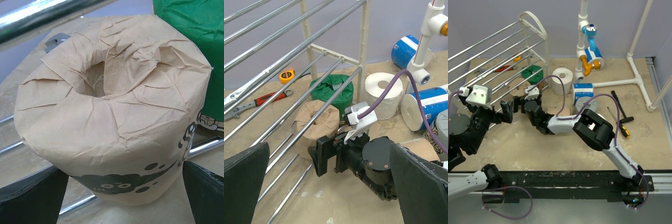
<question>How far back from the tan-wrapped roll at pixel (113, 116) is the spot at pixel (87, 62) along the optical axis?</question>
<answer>0.9 inches</answer>
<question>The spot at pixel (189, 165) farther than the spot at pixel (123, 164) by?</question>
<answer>1.4 inches</answer>
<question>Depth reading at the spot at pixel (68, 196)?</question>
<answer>9.1 inches</answer>
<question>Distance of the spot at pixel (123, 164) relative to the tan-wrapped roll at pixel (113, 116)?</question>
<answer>0.9 inches</answer>
